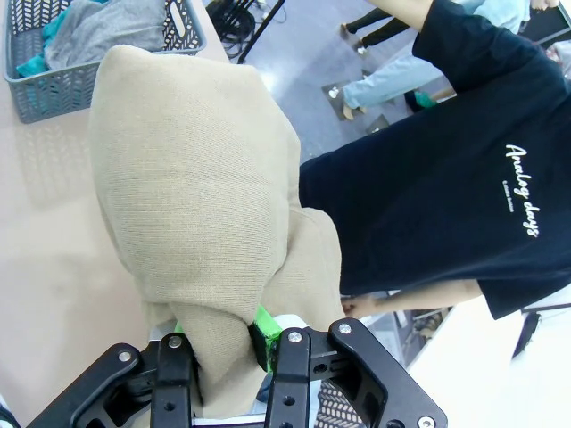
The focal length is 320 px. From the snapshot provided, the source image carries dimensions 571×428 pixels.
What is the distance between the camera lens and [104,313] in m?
0.39

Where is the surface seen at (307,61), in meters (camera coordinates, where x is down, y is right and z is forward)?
(-1.047, 0.142, 1.918)

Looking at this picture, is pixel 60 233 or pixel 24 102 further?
pixel 60 233

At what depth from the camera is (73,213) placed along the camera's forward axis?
39.0cm

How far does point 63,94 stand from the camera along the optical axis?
33.3 cm

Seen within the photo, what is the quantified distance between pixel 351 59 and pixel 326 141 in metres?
0.89

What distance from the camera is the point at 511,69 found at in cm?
36.1

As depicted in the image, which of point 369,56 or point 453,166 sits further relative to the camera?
point 369,56

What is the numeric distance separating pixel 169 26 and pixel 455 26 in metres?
0.43

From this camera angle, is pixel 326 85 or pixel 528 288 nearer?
pixel 528 288

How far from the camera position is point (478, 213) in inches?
16.27

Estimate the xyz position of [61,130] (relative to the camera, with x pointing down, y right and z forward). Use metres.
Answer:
(-0.140, -0.344, 0.395)

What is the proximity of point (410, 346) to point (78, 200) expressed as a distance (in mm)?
1950

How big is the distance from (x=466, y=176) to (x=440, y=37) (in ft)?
0.71

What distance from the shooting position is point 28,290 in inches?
12.99

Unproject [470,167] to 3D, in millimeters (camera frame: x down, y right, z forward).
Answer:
(-81, 273, 418)

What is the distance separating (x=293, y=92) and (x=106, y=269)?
1.63 metres

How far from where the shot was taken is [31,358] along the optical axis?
30.7cm

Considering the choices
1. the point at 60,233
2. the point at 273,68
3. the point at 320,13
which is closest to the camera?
the point at 60,233

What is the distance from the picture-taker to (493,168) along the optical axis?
0.39m

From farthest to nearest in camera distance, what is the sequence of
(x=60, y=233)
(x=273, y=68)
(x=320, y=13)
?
(x=320, y=13), (x=273, y=68), (x=60, y=233)

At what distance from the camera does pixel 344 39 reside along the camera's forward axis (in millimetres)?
2242

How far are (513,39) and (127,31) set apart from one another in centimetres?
55.5
